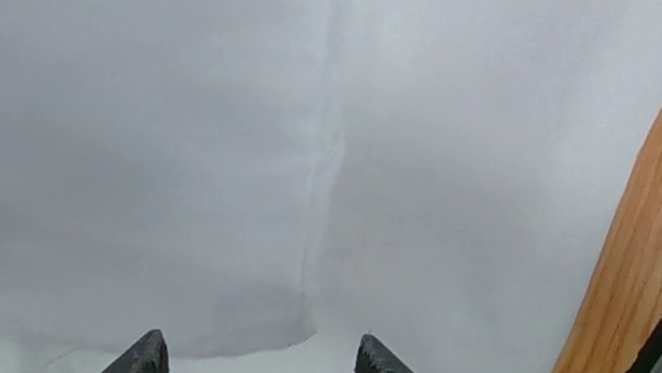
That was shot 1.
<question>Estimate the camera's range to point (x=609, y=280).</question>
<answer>approximately 22.4 cm</answer>
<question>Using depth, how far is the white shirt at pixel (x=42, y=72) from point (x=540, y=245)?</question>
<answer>approximately 14.3 cm</answer>
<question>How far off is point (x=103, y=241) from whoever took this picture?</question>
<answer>approximately 19.5 cm</answer>
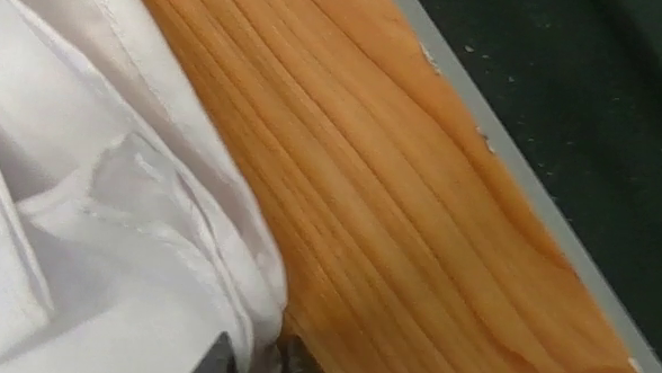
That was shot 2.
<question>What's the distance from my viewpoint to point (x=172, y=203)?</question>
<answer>approximately 14.1 cm</answer>
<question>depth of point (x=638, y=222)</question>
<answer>approximately 12.4 cm</answer>
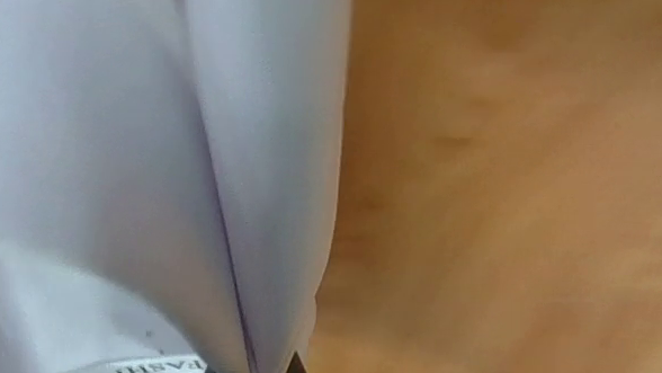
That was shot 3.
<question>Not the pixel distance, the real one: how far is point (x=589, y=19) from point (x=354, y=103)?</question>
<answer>approximately 7.1 cm</answer>
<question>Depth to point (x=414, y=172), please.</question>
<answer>approximately 23.3 cm</answer>
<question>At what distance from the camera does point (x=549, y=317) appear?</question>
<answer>approximately 24.2 cm</answer>
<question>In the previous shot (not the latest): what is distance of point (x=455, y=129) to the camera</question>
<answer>approximately 12.7 cm</answer>
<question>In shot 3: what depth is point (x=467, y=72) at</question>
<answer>approximately 20.8 cm</answer>
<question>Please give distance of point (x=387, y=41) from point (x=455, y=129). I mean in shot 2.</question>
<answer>approximately 1.8 cm</answer>
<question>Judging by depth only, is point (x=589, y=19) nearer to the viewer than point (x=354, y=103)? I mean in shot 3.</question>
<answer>yes</answer>
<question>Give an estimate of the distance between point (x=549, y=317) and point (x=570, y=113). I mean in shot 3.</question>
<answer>approximately 7.4 cm</answer>
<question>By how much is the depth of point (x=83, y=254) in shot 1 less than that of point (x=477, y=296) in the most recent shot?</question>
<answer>5.4 cm</answer>
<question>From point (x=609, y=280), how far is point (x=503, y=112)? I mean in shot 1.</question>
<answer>approximately 6.6 cm</answer>
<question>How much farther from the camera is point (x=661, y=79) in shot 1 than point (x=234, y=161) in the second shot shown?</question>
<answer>5.9 cm</answer>
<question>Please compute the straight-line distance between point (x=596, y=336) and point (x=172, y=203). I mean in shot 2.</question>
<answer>approximately 8.1 cm</answer>
